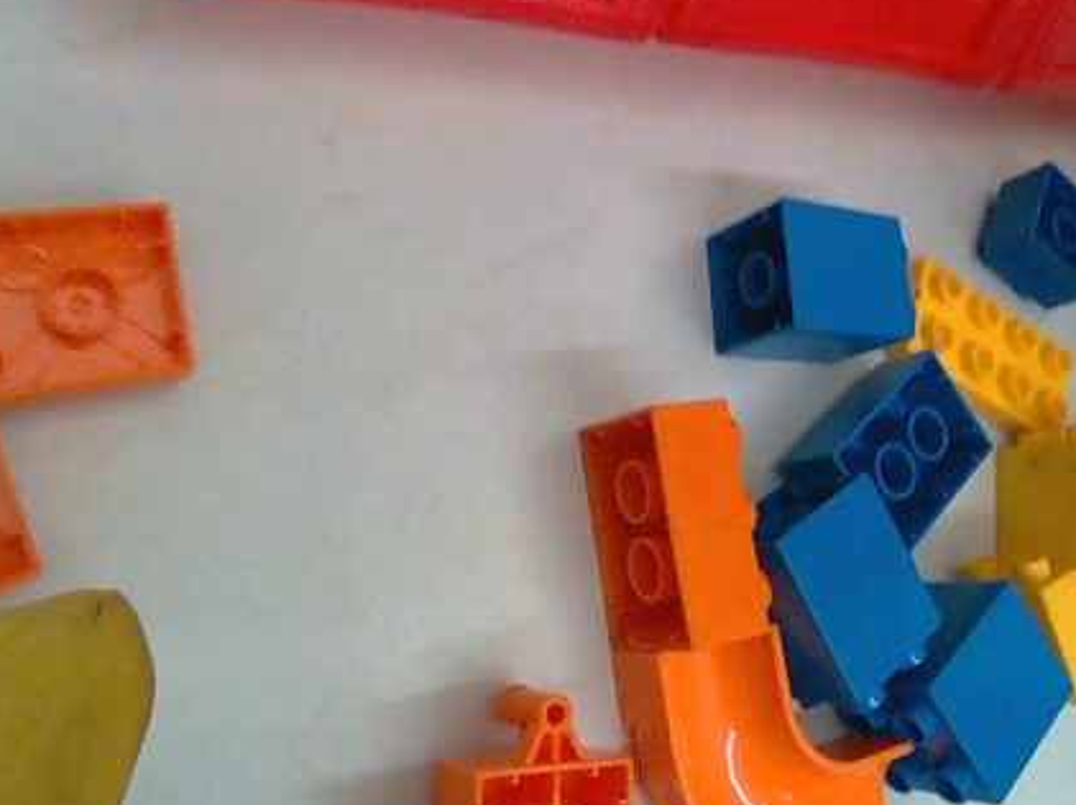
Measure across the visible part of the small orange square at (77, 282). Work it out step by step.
True size: about 3.1 cm
Edges: (68, 211), (91, 388)
Apparent size = sqrt((91 - 68)^2 + (388 - 211)^2) = 178 px
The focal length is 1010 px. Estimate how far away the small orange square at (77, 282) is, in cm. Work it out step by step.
Depth = focal length * true size / apparent size = 1010 * 3.1 / 178 = 17.6 cm
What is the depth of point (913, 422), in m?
0.257
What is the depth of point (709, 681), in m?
0.209
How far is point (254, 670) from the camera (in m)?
0.179
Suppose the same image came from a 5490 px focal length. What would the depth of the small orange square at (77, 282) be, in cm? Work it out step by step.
Depth = focal length * true size / apparent size = 5490 * 3.1 / 178 = 95.6 cm
